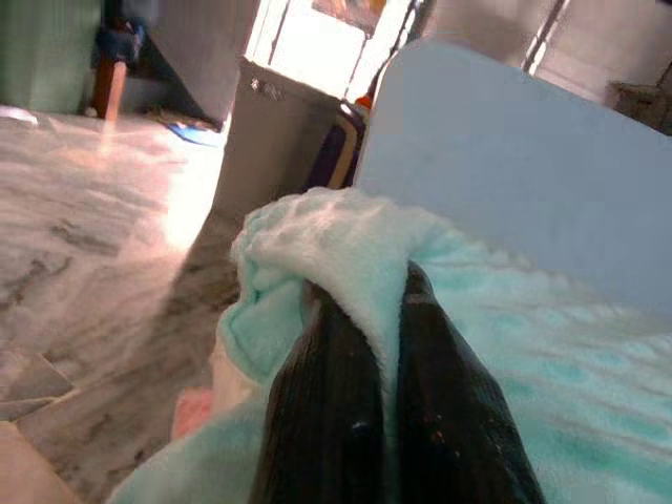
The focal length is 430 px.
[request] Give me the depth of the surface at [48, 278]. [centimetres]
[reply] 91.8
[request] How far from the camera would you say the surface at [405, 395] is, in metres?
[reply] 0.062
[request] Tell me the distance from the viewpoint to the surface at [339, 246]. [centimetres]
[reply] 8.2
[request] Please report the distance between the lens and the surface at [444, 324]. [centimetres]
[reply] 6.8
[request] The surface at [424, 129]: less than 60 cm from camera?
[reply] yes
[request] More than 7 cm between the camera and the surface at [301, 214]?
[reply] yes
